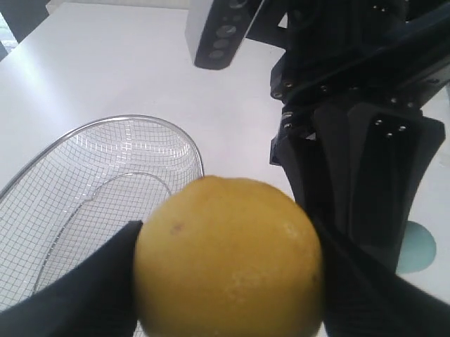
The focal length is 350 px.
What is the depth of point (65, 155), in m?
0.41
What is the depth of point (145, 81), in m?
0.60
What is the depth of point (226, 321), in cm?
8.0
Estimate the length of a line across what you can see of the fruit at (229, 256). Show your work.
True size ≈ 5.0 cm
Edges: (135, 256), (321, 256)
Apparent size = 321 − 135 = 186 px
